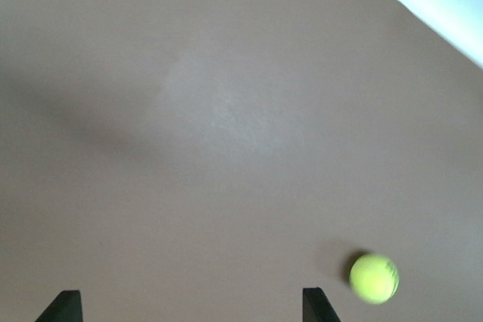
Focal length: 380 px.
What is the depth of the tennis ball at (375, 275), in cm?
56.6
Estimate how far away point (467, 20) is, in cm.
53.5
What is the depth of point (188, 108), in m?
0.507
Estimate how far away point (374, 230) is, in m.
0.582
